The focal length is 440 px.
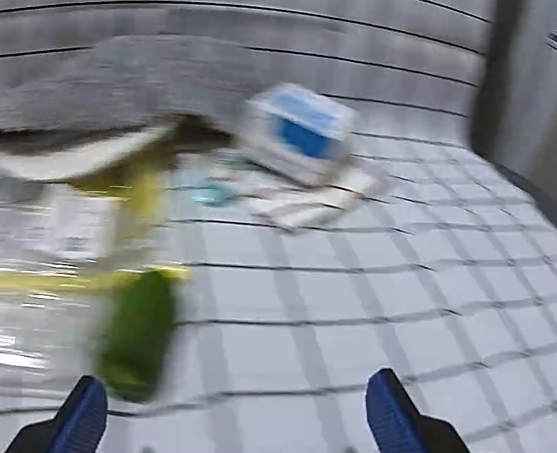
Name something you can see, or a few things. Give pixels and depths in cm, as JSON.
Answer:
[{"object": "grey cloth", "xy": [110, 85], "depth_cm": 26.8}, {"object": "yellow strip", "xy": [141, 191], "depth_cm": 25.7}, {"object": "dark green packet", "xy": [137, 337], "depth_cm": 15.8}, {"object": "white checked cloth", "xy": [307, 306], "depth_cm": 21.7}]

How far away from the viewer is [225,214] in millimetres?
260

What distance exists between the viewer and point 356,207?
30.3 cm

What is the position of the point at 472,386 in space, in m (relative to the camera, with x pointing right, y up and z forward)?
(0.101, -0.079, 0.197)

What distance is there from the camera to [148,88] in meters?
0.277

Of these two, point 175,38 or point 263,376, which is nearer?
point 263,376

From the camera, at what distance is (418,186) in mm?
357

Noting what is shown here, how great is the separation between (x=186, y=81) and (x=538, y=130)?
473 mm

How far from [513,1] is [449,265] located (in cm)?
33.3

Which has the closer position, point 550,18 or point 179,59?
point 179,59

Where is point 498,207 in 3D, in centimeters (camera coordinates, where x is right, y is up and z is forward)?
(19.9, 2.1, 35.8)

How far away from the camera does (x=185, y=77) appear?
29.2cm

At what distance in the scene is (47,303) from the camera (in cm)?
17.5

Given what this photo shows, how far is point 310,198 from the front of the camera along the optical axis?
29.4 cm

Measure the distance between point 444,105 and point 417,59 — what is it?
6.3 cm

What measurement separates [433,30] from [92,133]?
32.7 centimetres

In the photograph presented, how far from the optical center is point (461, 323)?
0.232 meters

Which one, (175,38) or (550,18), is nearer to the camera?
(175,38)
